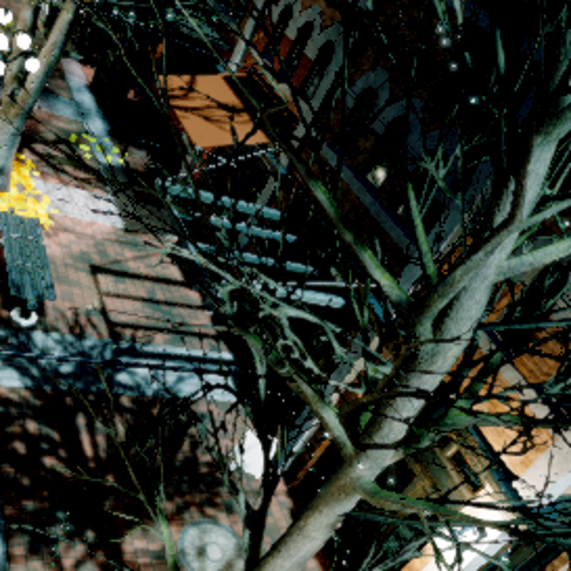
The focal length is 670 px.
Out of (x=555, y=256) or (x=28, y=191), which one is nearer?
(x=555, y=256)

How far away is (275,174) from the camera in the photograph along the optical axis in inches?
475

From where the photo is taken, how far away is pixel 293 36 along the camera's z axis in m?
13.5

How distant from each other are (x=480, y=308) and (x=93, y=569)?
6.23m

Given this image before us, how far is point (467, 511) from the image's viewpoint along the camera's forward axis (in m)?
7.84

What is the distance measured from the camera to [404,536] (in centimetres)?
889

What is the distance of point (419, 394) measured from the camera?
7.99 feet

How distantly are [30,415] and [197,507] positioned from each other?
2.70 meters

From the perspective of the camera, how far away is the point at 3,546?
7.44m

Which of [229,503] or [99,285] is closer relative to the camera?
[229,503]

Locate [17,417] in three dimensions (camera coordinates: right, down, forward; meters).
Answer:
(-3.75, 1.84, 9.04)

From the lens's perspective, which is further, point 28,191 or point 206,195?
point 28,191

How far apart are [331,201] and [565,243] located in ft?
3.88

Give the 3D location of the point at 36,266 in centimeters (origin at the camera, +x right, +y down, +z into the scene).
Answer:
(-420, -31, 1098)

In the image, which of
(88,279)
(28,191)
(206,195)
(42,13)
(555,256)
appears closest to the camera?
(555,256)

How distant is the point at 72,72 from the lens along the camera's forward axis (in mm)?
20359

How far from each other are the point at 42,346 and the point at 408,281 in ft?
18.8

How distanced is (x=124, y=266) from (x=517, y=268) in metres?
10.7

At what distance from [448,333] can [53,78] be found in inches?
726

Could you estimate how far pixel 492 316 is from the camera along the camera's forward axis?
8077 millimetres

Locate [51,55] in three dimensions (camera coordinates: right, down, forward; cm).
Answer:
(-410, -398, 1154)

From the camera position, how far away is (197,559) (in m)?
8.60

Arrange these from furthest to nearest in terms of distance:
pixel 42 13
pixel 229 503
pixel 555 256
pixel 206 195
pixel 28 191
pixel 42 13 > pixel 28 191 > pixel 206 195 > pixel 229 503 > pixel 555 256
